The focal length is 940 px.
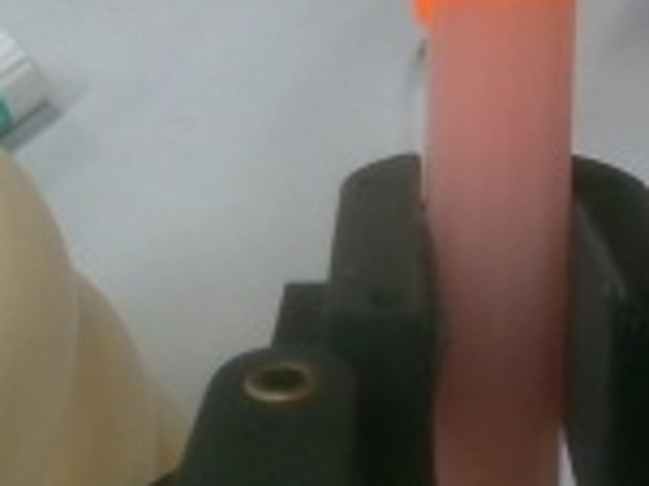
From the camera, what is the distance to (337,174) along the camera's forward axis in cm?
25.0

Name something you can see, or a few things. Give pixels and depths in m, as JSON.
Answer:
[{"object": "orange-capped marker", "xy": [492, 156], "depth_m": 0.084}]

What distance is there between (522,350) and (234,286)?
149 millimetres

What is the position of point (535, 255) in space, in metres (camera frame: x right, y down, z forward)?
(0.020, 0.001, 0.087)

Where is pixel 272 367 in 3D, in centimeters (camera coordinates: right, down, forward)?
(-0.4, 0.9, 7.3)

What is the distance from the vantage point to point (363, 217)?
0.091 metres

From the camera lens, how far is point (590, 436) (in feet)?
0.271

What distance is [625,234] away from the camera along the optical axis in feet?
0.281

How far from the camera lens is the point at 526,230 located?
0.283 feet

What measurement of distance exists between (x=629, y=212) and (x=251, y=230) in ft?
0.526

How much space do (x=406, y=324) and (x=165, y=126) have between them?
0.687 ft

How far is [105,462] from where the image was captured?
142 mm

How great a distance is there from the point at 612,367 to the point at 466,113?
26mm

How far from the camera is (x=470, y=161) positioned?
0.085 m

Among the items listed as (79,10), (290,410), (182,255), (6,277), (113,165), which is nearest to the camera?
(290,410)

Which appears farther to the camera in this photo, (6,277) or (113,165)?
(113,165)

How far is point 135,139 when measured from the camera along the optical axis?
273 mm

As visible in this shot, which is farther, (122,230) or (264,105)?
(264,105)
